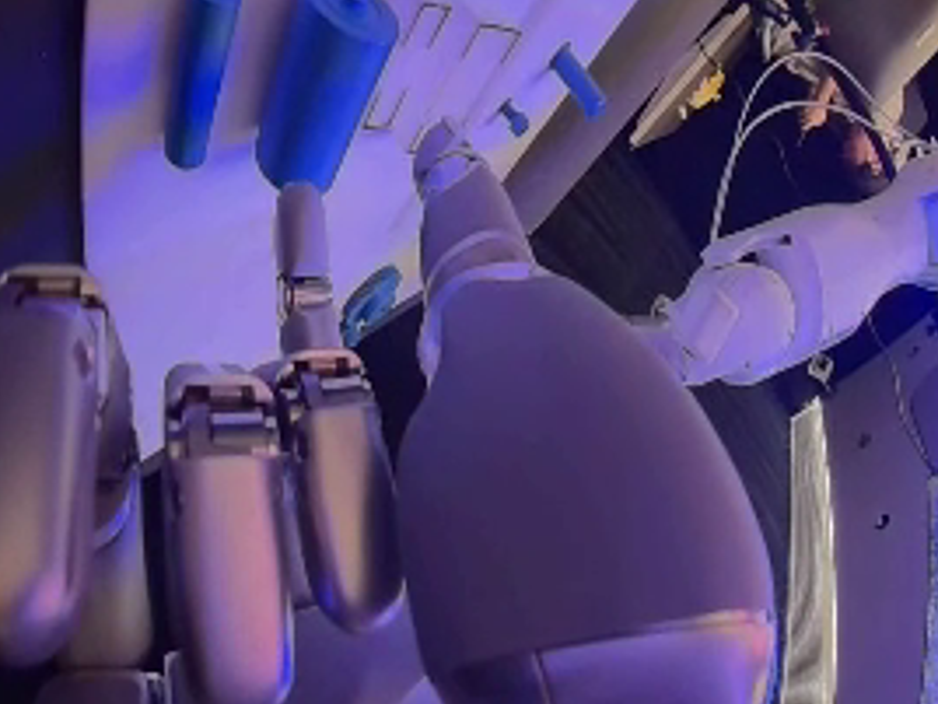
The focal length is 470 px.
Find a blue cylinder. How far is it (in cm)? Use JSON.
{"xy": [337, 40], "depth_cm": 12.2}
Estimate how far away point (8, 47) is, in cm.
8.4
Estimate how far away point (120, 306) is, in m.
0.185
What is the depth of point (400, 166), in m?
0.280
